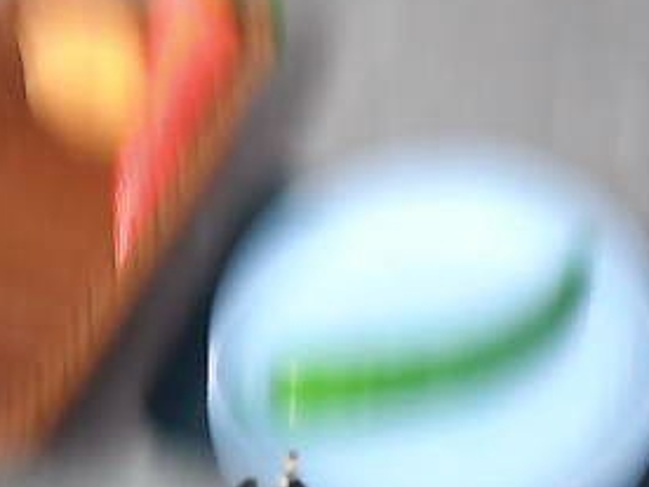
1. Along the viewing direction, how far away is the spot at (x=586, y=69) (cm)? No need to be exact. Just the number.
60
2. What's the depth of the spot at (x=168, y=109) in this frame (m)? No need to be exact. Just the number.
0.54
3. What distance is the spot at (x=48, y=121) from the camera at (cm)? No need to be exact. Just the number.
62
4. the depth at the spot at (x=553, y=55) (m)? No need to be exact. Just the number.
0.61
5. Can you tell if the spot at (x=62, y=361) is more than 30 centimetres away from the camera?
Yes
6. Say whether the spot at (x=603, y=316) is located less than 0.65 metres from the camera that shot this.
Yes
